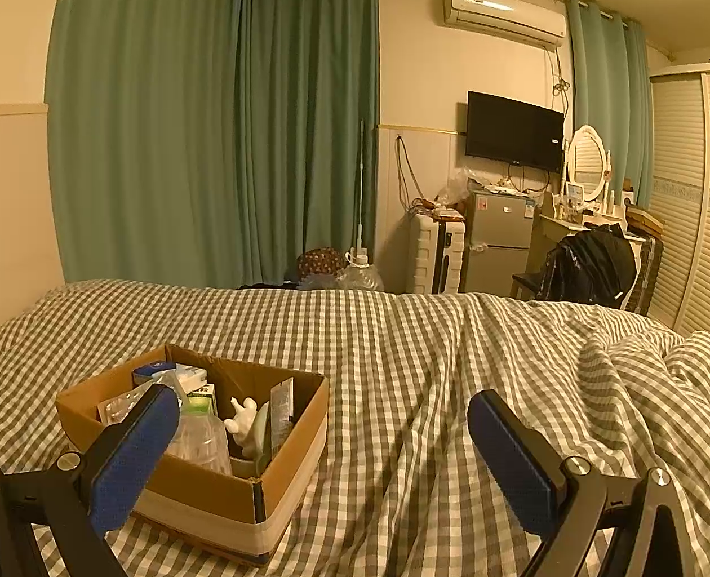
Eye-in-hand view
**How far away from the viewer does the spot at pixel (x=273, y=183) sit?**
About 2.15 metres

**Which is further into the scene, the spot at pixel (x=214, y=172) or the open brown cardboard box located at (x=212, y=480)?**
The spot at pixel (x=214, y=172)

**For the spot at pixel (x=192, y=232) and the spot at pixel (x=114, y=115), which is farther from the camera?**
The spot at pixel (x=192, y=232)

